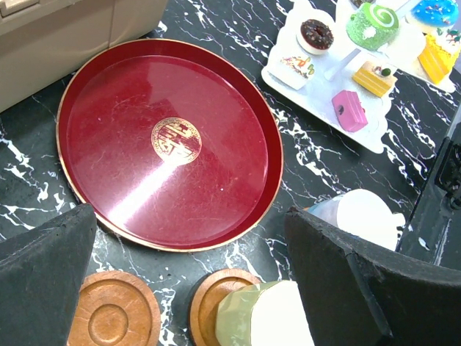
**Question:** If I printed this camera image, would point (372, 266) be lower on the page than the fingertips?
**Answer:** yes

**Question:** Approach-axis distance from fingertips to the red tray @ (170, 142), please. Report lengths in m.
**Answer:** roughly 0.224 meters

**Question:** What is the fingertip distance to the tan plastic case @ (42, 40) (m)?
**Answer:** roughly 0.271 meters

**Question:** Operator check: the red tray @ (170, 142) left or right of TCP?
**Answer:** left

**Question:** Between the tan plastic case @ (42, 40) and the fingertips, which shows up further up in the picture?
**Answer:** the tan plastic case @ (42, 40)

